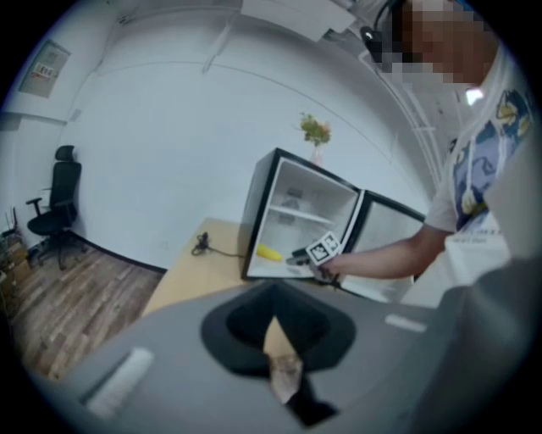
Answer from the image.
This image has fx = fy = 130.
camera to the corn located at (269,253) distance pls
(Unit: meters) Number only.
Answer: 0.570
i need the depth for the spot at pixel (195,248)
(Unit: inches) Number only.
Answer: 21.3
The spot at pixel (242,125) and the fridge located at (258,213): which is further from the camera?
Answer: spot at pixel (242,125)
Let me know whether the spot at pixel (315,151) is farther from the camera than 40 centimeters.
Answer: Yes.
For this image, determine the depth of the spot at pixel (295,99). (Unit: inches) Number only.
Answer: 37.0
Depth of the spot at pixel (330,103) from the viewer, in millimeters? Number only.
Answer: 1024
